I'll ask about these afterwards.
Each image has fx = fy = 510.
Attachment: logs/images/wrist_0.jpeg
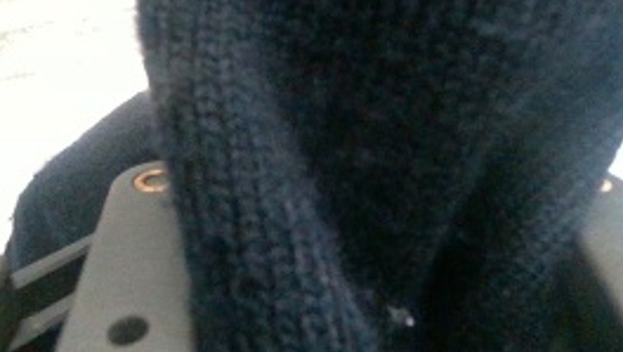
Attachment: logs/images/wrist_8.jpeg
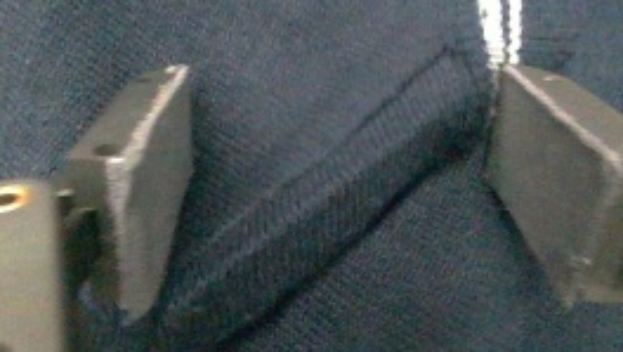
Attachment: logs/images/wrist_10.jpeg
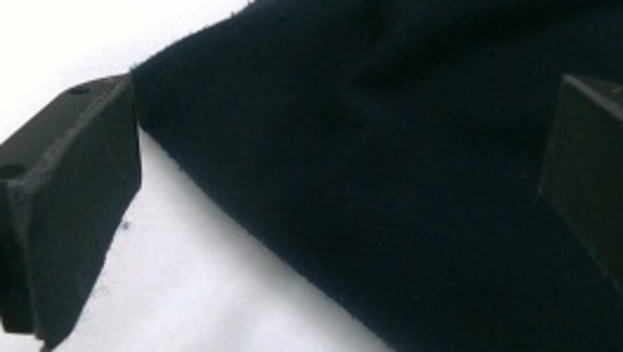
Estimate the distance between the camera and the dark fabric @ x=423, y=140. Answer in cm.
21.0 centimetres
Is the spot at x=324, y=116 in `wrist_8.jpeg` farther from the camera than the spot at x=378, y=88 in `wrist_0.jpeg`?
Yes
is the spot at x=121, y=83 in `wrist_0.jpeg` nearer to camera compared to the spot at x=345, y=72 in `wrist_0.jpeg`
No
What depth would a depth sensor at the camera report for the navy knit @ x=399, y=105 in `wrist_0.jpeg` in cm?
6.0 centimetres
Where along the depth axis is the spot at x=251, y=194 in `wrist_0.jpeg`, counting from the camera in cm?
5.7 centimetres
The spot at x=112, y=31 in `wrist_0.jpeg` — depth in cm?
144.5 centimetres
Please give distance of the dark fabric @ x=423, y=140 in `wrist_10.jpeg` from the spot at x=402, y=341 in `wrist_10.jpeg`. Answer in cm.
7.8 centimetres
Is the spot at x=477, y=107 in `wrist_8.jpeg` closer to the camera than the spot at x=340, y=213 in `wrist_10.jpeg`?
Yes
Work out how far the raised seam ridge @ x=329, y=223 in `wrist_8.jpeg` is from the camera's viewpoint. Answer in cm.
12.0 centimetres
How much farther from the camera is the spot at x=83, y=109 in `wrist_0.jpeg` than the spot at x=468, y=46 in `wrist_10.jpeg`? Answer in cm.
16.0 centimetres
